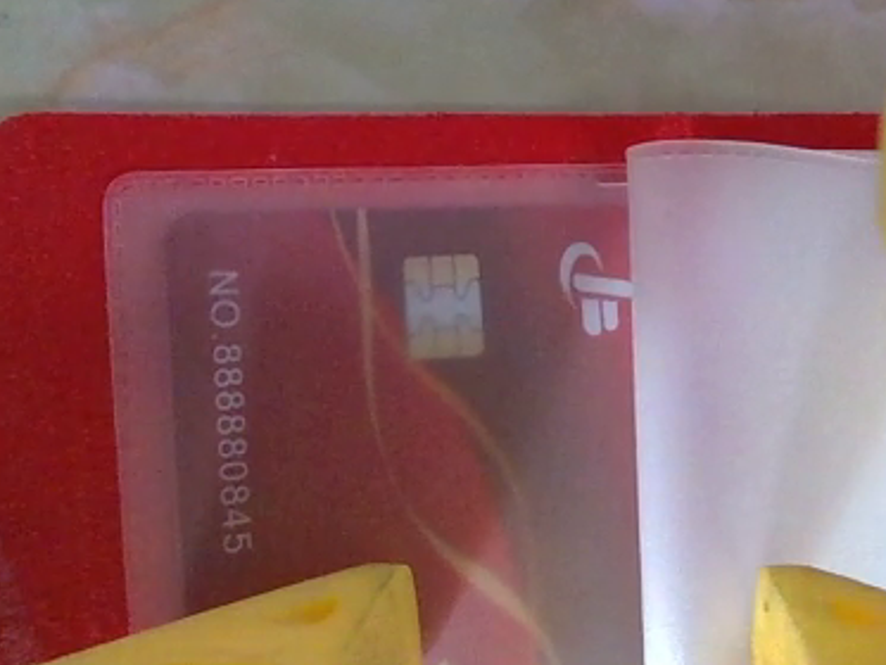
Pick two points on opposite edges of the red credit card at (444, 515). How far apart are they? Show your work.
True size ≈ 4.9 cm
Endpoints: (172, 524), (635, 509)
Size in pixels = √((635 − 172)² + (524 − 509)²) = 463 px
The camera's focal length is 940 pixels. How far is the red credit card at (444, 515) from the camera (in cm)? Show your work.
Depth = focal length × true size / size in pixels = 940 × 4.9 / 463 = 9.9 cm
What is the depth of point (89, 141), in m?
0.092
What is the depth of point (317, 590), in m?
0.083
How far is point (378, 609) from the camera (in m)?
0.079
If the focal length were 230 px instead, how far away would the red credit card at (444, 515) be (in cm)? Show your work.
Depth = focal length × true size / size in pixels = 230 × 4.9 / 463 = 2.4 cm
